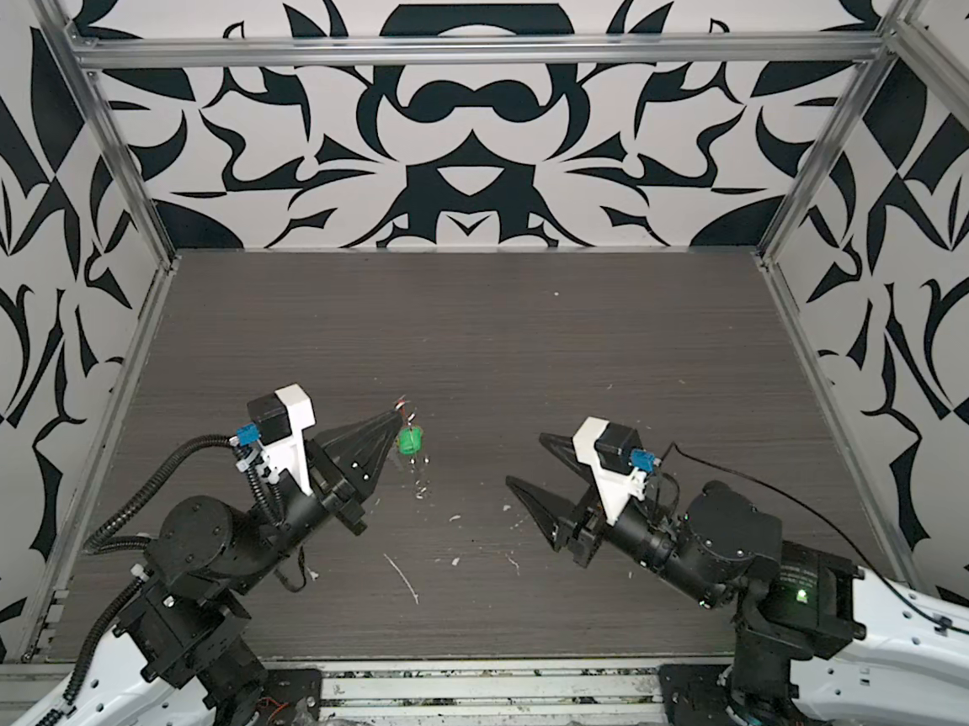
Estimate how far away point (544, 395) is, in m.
1.02
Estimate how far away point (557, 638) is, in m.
0.80
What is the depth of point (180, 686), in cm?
54.0
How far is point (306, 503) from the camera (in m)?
0.56
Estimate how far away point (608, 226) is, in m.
1.24
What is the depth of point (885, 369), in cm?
96.1
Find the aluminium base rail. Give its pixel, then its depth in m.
(492, 706), 0.758 m
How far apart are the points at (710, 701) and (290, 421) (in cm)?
61.0
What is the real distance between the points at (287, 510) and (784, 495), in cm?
45.3
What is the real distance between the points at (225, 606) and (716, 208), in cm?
106.9
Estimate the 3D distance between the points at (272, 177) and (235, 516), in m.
0.77
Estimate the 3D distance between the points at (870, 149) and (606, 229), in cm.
43.7
